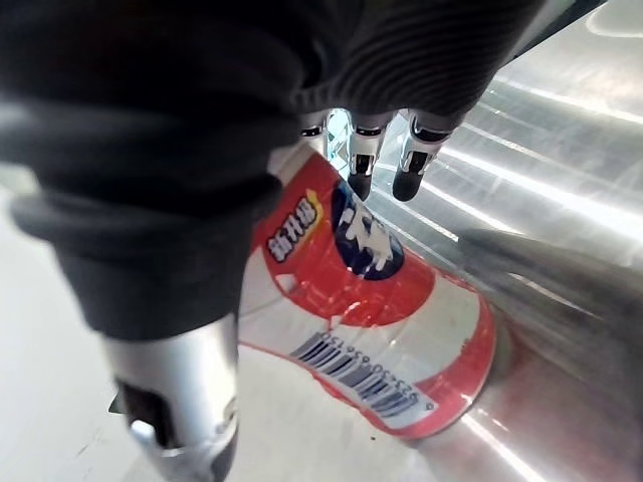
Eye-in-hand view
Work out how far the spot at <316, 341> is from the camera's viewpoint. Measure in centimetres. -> The spot at <316, 341> sits about 13.1 cm away.
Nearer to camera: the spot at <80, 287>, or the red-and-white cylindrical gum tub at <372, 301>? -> Going with the spot at <80, 287>.
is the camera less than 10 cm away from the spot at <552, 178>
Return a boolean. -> false
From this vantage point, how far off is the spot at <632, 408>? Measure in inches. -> Depth: 6.0 in.
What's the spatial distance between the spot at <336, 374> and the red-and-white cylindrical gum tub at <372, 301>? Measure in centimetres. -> Straight line: 3.7 cm.
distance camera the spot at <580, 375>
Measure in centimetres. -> It's 17.5 cm away.
